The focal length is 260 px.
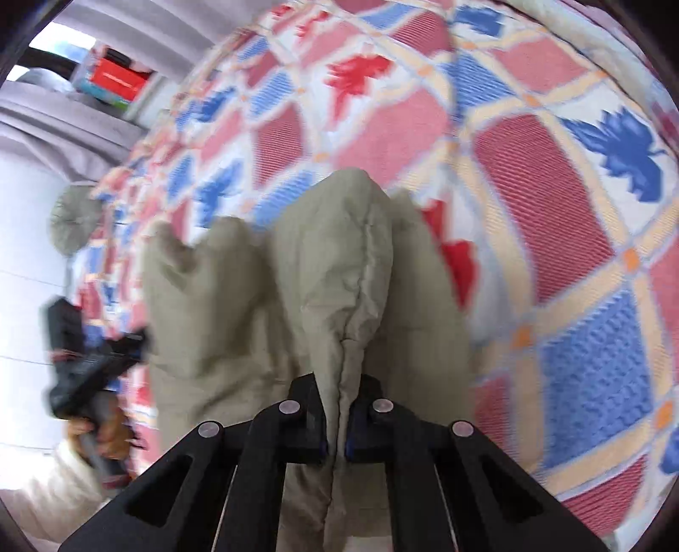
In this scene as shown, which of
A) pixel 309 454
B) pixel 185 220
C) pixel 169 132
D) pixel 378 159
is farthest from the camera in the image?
pixel 169 132

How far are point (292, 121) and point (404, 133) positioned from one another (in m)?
0.21

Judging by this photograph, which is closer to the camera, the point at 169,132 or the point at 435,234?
the point at 435,234

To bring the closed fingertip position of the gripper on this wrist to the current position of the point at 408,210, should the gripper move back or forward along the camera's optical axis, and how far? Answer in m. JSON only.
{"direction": "forward", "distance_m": 0.041}

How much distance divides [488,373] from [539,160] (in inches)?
6.34

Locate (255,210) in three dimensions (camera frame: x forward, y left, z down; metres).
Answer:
(0.322, 0.101, -0.105)

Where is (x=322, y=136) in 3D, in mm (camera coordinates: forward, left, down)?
(287, 12, -193)

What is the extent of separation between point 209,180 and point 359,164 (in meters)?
0.33

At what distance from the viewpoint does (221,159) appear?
1.367ft

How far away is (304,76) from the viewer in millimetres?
334

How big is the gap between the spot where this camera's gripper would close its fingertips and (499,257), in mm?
124

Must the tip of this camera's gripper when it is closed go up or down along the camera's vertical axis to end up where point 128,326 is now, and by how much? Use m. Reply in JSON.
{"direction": "down", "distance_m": 0.052}

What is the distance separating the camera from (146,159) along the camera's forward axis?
64.8cm

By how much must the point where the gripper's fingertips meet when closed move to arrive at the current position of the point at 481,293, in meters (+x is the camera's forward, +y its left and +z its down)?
(0.024, -0.098, -0.034)

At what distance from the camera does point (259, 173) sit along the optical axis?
0.34 m

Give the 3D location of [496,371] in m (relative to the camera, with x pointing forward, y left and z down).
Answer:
(0.144, -0.110, 0.054)

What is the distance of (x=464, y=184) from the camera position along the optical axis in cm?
16.6

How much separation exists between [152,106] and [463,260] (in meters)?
1.41

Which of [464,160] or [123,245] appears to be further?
[123,245]

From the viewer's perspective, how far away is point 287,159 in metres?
0.31

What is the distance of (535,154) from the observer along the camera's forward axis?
0.13 meters

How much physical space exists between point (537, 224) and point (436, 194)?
8.2 centimetres

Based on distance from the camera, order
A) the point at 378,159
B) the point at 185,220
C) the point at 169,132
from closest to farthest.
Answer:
the point at 378,159 < the point at 185,220 < the point at 169,132

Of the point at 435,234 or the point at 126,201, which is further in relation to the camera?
the point at 126,201

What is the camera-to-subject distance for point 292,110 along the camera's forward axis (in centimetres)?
33.7

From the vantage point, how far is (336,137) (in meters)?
0.27

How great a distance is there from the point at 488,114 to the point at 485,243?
122 millimetres
